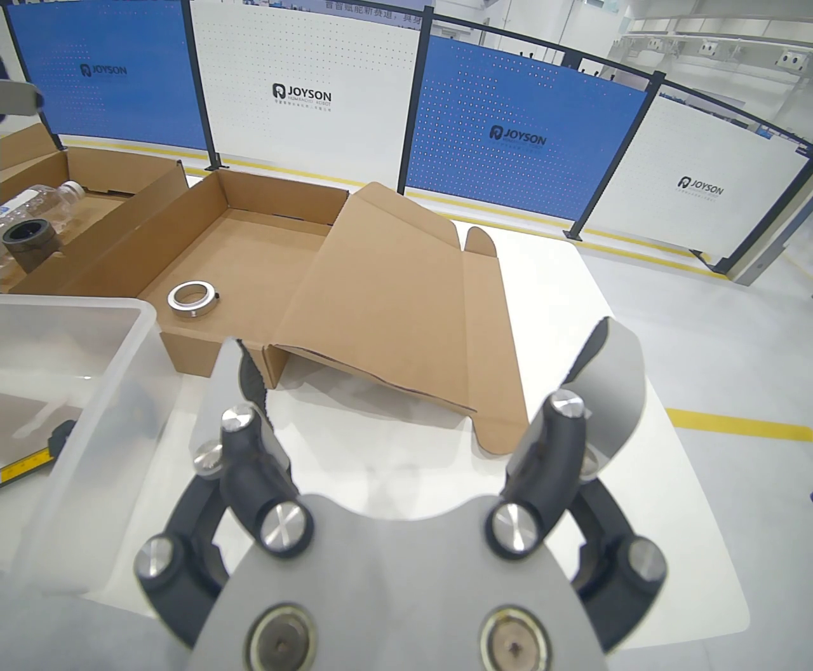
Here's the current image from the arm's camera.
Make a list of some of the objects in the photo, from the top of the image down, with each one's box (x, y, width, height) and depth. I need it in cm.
- open cardboard box: [0, 147, 188, 147]; 46.9 cm
- open cardboard box: [51, 170, 476, 284]; 35.4 cm
- silver metal ring: [167, 281, 52, 37]; 34.5 cm

